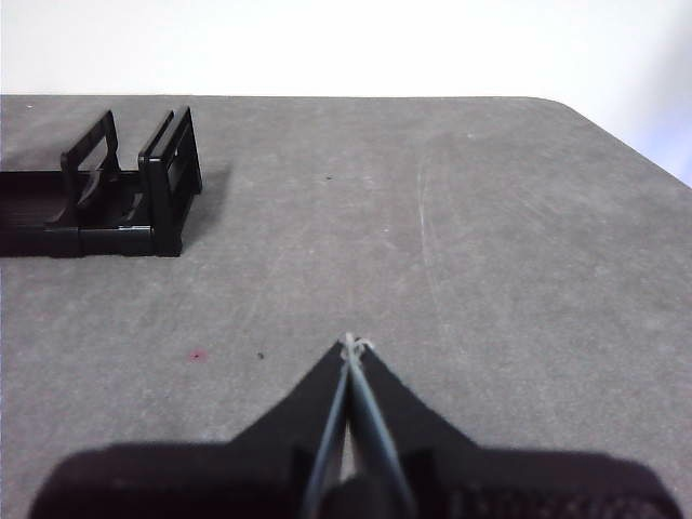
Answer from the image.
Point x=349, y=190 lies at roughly four hundred sixty-eight millimetres from the camera.
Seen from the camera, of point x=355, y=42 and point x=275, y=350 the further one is point x=355, y=42.
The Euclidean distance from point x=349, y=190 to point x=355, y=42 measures three hundred fourteen millimetres.
